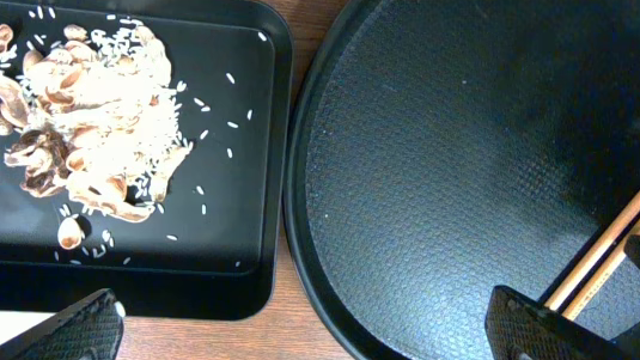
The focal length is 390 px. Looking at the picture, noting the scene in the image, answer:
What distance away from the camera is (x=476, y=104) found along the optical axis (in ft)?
0.860

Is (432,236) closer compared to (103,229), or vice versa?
(103,229)

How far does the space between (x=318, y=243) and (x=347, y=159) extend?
62 millimetres

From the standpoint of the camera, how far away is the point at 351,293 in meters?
0.288

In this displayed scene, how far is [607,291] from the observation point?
0.312 metres

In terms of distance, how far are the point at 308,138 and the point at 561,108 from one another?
176 mm

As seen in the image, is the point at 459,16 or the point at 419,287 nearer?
the point at 459,16

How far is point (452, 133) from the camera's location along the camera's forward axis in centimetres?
26.5

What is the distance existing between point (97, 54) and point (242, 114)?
0.303 feet

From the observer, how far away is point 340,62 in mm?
244

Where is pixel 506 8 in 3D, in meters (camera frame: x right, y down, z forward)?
(0.119, -0.109, 0.248)

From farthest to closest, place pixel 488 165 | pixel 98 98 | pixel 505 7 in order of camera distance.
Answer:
pixel 488 165
pixel 505 7
pixel 98 98

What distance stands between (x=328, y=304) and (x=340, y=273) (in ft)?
0.076

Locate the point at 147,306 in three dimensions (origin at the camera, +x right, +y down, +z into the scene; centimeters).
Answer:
(-10.8, 8.0, 24.0)

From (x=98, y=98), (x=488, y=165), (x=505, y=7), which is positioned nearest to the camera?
(x=98, y=98)

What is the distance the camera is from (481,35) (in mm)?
250

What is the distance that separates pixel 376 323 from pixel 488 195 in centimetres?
12.6

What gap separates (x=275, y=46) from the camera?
0.239 metres

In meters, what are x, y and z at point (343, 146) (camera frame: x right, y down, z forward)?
(0.016, -0.022, 0.259)

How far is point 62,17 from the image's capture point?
8.74 inches

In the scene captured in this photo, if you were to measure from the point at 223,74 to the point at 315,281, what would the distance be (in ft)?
0.492

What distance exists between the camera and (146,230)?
258mm
